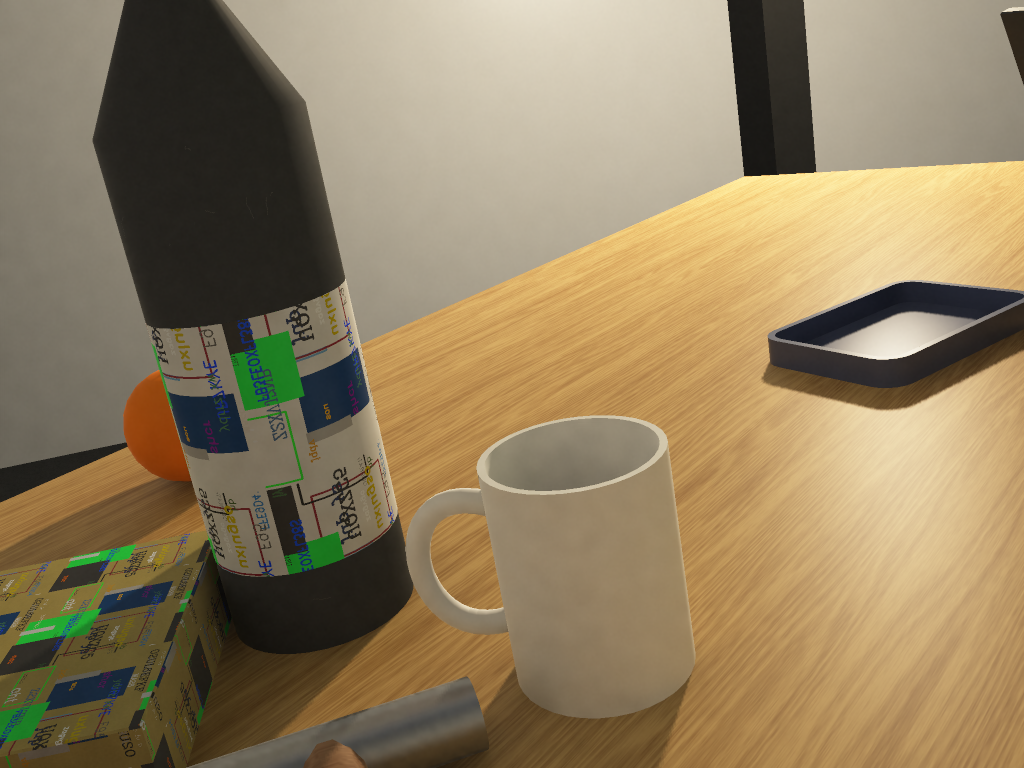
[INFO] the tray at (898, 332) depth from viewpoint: 72.5 centimeters
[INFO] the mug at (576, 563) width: 10.7 centimeters
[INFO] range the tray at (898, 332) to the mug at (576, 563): 45.4 centimeters
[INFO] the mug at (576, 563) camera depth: 36.1 centimeters
